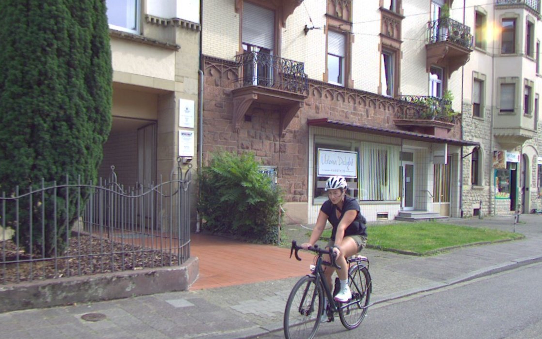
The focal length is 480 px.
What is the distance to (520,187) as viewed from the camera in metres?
30.2

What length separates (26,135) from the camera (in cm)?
563

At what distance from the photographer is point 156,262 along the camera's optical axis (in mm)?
6497

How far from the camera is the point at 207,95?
14383 mm

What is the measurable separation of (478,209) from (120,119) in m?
20.2

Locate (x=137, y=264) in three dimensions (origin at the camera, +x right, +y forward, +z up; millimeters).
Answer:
(-1815, 6319, -1245)

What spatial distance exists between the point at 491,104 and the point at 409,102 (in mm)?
7927

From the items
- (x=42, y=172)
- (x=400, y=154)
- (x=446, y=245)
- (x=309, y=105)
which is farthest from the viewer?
(x=400, y=154)

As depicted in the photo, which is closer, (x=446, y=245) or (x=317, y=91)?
(x=446, y=245)

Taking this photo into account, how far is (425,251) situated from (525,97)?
2018 centimetres

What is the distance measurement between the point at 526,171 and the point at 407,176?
1191 centimetres

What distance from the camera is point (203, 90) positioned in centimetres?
1418

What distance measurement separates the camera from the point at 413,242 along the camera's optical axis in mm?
12081

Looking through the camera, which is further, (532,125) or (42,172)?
(532,125)

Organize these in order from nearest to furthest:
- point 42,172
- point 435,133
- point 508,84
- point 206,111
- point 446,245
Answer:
point 42,172 → point 446,245 → point 206,111 → point 435,133 → point 508,84

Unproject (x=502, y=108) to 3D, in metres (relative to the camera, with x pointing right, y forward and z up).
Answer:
(12.42, 27.86, 3.15)

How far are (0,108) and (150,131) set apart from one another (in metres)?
8.29

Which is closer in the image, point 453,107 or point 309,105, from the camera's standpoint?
point 309,105

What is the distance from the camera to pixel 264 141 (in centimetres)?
1595

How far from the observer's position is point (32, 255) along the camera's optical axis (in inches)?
254

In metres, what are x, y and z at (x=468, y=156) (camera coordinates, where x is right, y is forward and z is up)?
(9.97, 25.87, 0.58)

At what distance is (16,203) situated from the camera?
5694 mm

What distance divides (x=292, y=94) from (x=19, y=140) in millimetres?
10770
